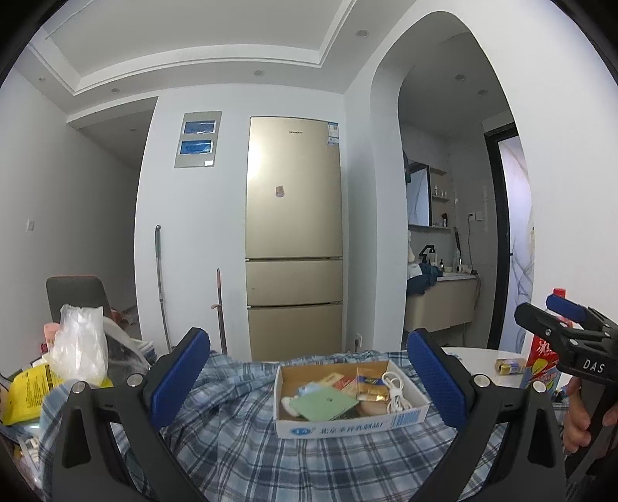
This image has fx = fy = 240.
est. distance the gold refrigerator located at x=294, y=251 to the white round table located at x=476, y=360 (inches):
38.8
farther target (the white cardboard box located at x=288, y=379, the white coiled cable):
white cardboard box
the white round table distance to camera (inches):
18.4
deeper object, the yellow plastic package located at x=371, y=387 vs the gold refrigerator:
gold refrigerator
